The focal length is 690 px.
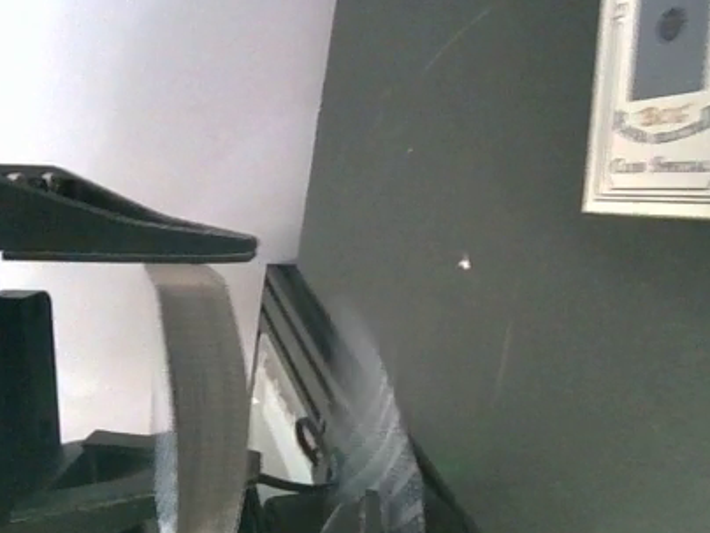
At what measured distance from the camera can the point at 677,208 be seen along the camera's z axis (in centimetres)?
19.5

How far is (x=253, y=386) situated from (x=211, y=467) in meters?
0.562

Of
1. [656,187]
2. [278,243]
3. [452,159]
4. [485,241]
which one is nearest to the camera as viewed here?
[656,187]

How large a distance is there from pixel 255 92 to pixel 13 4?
0.191 m

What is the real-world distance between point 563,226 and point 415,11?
0.183 metres

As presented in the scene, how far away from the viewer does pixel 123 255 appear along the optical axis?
177 mm

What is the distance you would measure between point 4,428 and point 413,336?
9.21 inches

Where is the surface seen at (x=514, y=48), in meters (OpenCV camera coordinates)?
(0.070, -0.096, 0.304)

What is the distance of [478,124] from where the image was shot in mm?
330

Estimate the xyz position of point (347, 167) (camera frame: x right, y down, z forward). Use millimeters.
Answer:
(-5, -69, 487)

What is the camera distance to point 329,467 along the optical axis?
18.64 inches

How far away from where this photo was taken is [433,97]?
373 mm

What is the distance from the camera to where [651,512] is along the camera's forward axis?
0.734ft

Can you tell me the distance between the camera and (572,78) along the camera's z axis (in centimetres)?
26.8

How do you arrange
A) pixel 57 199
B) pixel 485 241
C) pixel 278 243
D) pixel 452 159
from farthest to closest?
pixel 278 243, pixel 452 159, pixel 485 241, pixel 57 199

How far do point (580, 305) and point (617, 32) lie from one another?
0.098 meters

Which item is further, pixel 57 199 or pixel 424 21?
pixel 424 21

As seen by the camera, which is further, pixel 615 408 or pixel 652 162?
pixel 615 408

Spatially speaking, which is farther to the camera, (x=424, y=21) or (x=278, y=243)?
(x=278, y=243)

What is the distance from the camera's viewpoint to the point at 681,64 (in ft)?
0.642

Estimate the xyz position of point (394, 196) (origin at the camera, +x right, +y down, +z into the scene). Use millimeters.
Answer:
(24, -42, 415)

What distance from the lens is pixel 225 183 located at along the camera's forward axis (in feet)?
2.045

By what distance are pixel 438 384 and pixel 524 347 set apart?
0.078 metres
